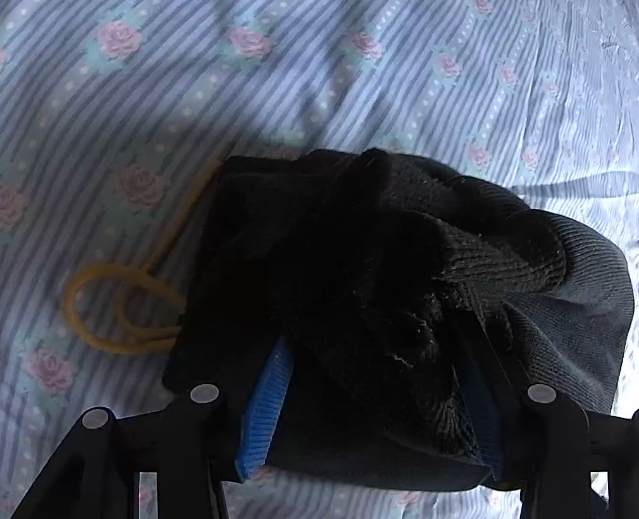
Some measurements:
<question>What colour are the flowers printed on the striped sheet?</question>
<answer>Pink</answer>
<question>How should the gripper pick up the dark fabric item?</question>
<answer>Pinch a thick fold firmly, then lift slowly</answer>
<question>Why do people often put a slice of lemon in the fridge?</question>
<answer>To help freshen unpleasant smells</answer>
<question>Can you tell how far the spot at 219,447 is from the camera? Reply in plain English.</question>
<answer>From the lens, the spot at 219,447 is about 7.1cm away.</answer>
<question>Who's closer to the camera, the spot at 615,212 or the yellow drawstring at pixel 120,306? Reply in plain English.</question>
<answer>Comparing the spot at 615,212 with the yellow drawstring at pixel 120,306, the nearer to the camera is the yellow drawstring at pixel 120,306.</answer>
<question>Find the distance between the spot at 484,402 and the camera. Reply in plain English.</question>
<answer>The spot at 484,402 is at a depth of 8.0cm.</answer>
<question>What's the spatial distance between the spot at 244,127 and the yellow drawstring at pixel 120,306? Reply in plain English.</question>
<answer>The spot at 244,127 and the yellow drawstring at pixel 120,306 are 9.4cm apart.</answer>
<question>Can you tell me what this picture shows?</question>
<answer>A black two-fingered gripper with blue ridged pads is reaching over a crumpled dark cloth item with a yellowish cord beside it, on a striped sheet printed with roses.</answer>
